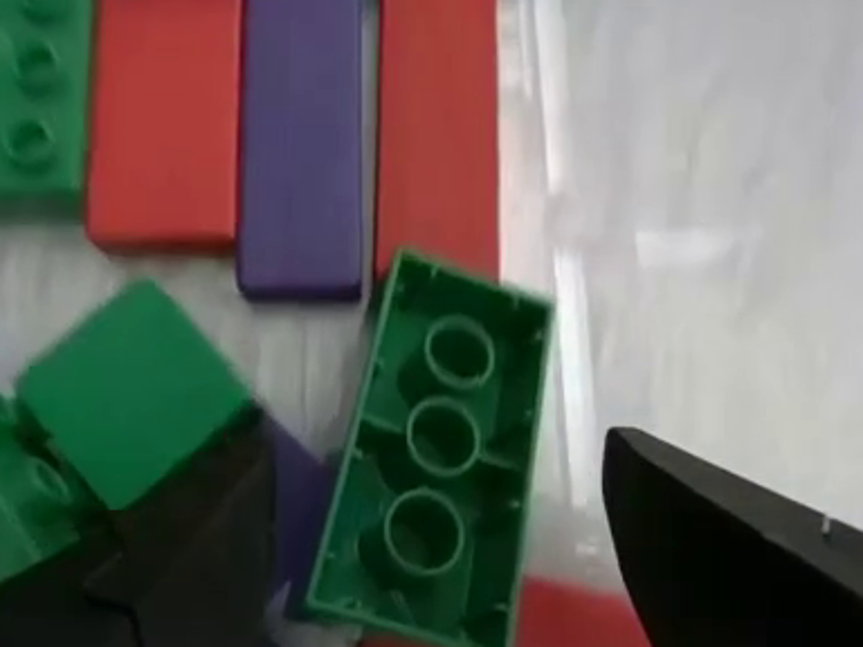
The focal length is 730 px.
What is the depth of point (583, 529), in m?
0.148
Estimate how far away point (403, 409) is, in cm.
12.7
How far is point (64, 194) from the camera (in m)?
0.143
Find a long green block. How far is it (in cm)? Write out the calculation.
Position in the image: (133, 394)
Opposite edges: (60, 455), (206, 338)
Apparent size = sqrt((206 - 60)^2 + (455 - 338)^2) = 187 px
Actual size ≈ 3.1 cm
Distance = focal length * actual size / apparent size = 730 * 3.1 / 187 = 12.1 cm
